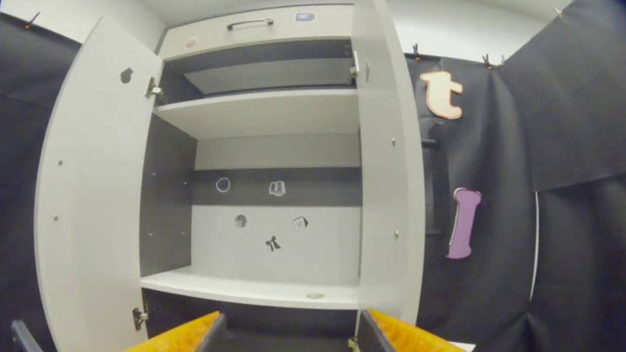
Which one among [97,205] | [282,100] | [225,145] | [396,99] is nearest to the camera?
[396,99]

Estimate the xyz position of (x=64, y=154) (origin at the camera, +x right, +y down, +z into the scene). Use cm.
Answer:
(-39.5, -5.7, 30.8)

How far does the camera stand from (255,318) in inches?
28.19

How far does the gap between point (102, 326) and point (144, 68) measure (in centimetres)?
63.6

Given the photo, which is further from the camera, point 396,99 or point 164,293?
point 164,293

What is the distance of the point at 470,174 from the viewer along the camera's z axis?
0.965m

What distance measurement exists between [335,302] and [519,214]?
0.926 meters

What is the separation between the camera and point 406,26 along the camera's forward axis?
1.229 m

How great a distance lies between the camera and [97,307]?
0.340 metres

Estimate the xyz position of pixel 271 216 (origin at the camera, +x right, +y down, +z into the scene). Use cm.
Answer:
(-11.6, 12.9, 75.7)

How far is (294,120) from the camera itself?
69.0 centimetres

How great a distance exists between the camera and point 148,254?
1.783 feet

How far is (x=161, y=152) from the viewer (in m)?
0.611

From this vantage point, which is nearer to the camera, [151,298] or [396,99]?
[396,99]

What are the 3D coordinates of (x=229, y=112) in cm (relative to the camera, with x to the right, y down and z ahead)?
(-19.4, -17.6, 61.9)

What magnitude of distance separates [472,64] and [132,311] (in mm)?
1653

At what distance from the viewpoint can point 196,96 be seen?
0.762 metres

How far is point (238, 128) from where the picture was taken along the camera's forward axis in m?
0.737

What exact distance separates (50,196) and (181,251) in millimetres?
478

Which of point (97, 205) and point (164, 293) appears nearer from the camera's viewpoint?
point (97, 205)

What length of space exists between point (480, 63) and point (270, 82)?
3.452 ft

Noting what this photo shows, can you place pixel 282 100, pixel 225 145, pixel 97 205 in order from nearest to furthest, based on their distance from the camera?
pixel 97 205, pixel 282 100, pixel 225 145

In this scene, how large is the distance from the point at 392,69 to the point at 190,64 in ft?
1.886
